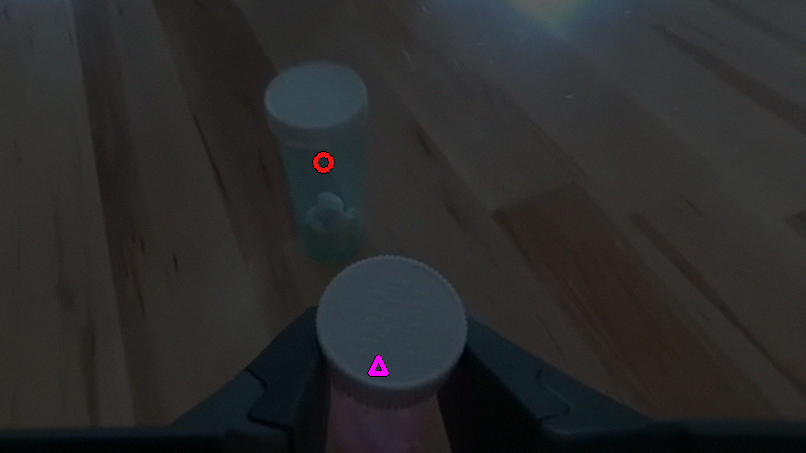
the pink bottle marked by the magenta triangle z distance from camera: 7.8 centimetres
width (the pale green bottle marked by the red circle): 2.4 centimetres
